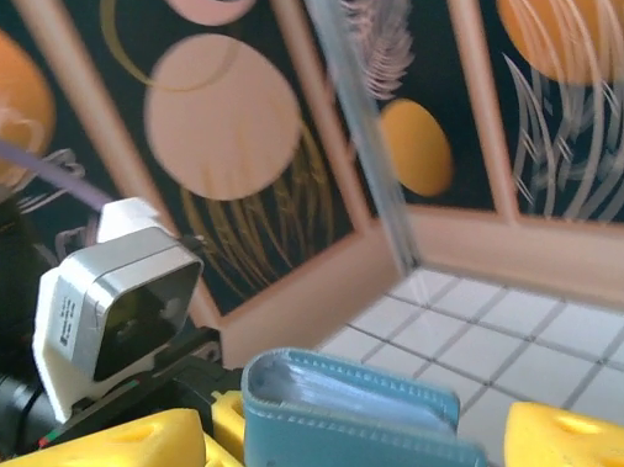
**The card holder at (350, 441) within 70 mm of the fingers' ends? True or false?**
true

